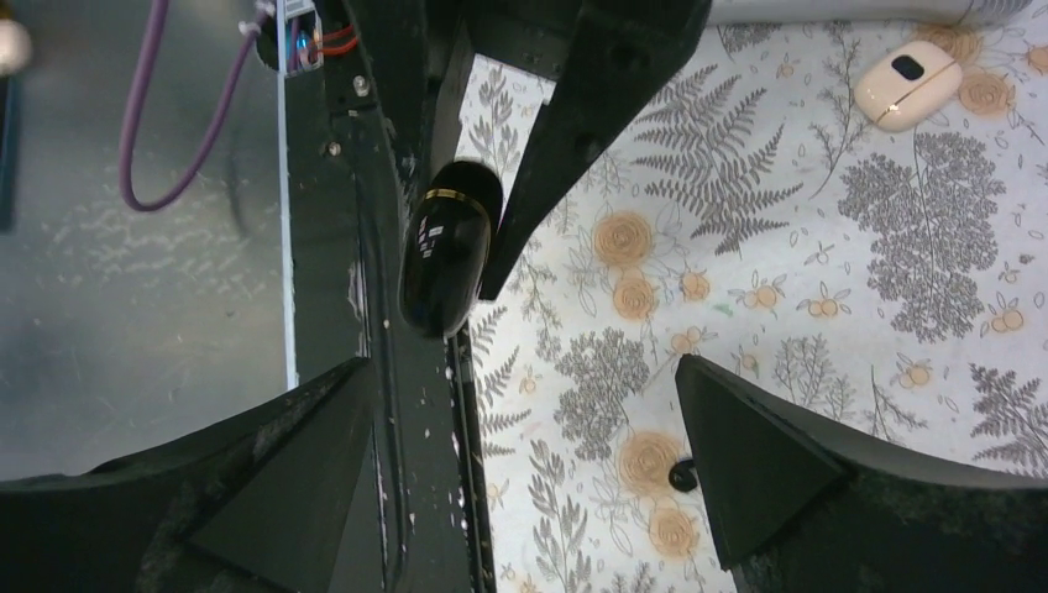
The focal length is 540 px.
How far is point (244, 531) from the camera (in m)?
0.08
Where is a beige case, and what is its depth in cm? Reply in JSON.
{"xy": [896, 101], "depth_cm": 32.0}
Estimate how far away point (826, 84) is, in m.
0.35
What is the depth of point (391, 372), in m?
0.38
